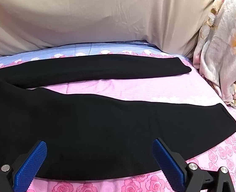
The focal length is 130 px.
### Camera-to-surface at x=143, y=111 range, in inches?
10.5 in

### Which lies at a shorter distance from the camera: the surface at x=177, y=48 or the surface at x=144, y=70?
The surface at x=144, y=70

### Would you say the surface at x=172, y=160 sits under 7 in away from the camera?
Yes

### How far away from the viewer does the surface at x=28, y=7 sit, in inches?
11.4 in

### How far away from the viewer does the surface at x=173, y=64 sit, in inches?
18.3 in

